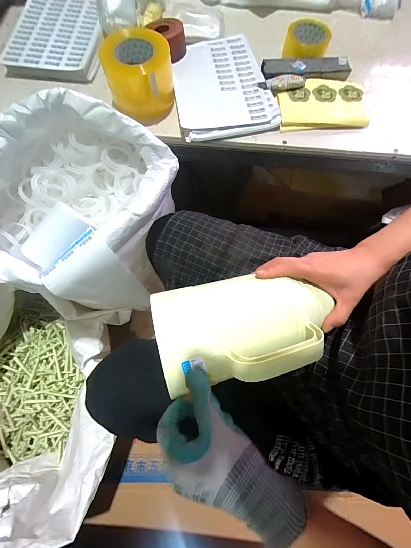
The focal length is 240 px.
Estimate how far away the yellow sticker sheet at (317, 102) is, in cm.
54.2
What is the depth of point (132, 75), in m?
0.457
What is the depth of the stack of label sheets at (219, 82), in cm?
55.8
